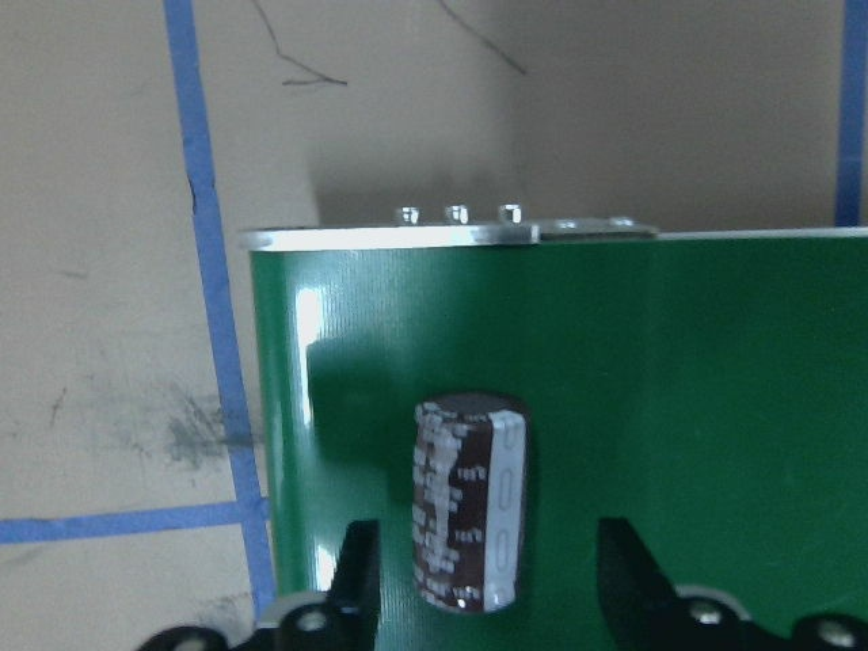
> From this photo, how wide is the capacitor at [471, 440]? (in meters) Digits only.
0.03
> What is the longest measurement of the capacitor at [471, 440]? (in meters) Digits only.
0.06
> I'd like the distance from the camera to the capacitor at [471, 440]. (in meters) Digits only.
0.17
